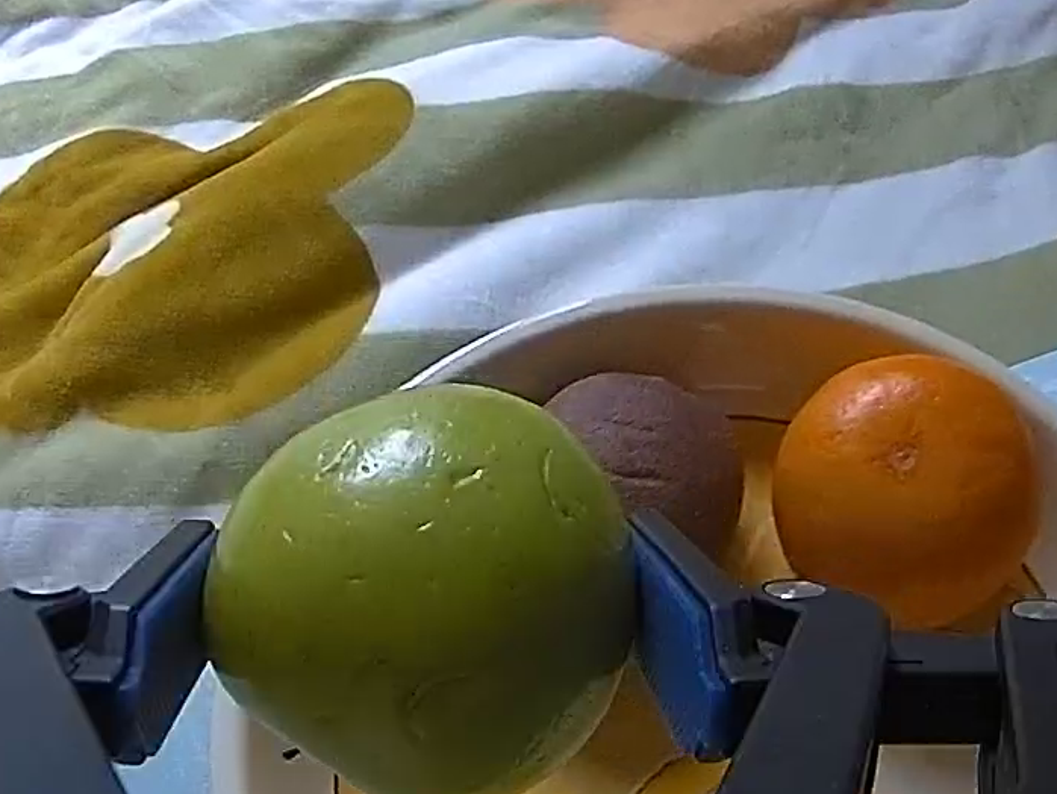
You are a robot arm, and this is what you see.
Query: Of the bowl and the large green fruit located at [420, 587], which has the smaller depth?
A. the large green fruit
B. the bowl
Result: A. the large green fruit
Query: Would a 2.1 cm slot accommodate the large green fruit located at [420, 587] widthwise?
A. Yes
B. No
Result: B. No
